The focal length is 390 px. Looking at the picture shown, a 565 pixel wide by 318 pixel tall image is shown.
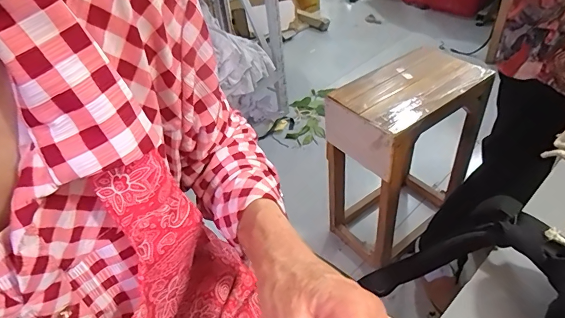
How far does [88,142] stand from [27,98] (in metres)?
0.032

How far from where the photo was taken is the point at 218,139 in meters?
0.341

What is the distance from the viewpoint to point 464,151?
114.6 cm

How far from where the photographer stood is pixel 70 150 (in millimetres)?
189

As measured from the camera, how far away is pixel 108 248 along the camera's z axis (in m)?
0.262

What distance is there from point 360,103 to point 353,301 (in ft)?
2.674

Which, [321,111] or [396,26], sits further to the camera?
[396,26]

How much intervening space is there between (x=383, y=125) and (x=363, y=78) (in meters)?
0.217

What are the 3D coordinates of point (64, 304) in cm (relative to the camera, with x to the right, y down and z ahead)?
(-14.0, 9.4, 24.9)

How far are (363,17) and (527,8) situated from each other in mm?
2148

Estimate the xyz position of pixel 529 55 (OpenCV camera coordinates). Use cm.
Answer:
(41.0, -17.3, 64.3)

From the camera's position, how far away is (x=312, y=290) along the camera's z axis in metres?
0.211

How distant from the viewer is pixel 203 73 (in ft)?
0.913

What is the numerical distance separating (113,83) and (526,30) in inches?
27.39

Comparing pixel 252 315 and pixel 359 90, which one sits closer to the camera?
pixel 252 315

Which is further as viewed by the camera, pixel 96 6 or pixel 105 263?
pixel 105 263

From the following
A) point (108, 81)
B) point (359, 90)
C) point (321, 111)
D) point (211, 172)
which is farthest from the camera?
point (321, 111)

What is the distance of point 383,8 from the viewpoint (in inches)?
103.46

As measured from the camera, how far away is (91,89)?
18.4 cm

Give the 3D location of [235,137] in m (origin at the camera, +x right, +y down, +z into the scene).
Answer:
(-0.043, -0.019, 0.355)

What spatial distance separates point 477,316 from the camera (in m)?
0.330

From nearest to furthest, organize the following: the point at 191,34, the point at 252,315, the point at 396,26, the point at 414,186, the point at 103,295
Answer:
the point at 191,34, the point at 103,295, the point at 252,315, the point at 414,186, the point at 396,26

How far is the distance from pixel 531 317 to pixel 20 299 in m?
0.374
